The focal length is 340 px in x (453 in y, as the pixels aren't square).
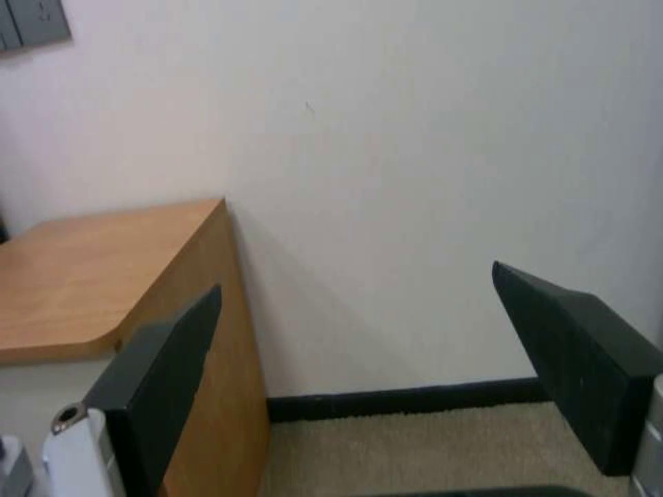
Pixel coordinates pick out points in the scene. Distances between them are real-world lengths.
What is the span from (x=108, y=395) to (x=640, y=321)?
936 mm

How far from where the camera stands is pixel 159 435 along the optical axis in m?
0.085

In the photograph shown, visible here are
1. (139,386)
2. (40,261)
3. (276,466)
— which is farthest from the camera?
(276,466)

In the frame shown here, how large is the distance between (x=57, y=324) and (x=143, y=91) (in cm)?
36.5

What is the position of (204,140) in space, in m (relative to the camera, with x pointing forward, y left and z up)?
(0.628, 0.238, 0.157)

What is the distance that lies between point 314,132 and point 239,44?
167mm

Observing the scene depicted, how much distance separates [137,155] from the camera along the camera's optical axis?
64.5 cm

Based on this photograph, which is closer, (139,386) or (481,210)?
(139,386)

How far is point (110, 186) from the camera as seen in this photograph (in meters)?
0.668

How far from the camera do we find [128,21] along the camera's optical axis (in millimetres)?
570

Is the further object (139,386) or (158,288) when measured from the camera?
(158,288)

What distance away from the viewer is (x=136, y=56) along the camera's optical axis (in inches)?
23.11

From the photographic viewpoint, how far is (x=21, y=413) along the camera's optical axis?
1.292ft

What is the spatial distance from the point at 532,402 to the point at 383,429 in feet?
1.157

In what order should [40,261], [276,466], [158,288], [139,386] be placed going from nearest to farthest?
1. [139,386]
2. [158,288]
3. [40,261]
4. [276,466]

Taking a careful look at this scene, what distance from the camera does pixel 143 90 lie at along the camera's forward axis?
23.84 inches

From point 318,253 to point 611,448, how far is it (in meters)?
0.622

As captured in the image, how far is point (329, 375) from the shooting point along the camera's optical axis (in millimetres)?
795

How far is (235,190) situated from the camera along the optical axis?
2.151ft

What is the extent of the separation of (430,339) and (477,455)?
0.206m

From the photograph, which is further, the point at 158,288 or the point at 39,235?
the point at 39,235

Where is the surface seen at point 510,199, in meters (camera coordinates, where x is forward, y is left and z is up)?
(0.628, -0.336, 0.074)

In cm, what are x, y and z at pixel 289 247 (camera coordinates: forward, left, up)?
(69.0, 8.6, 0.6)
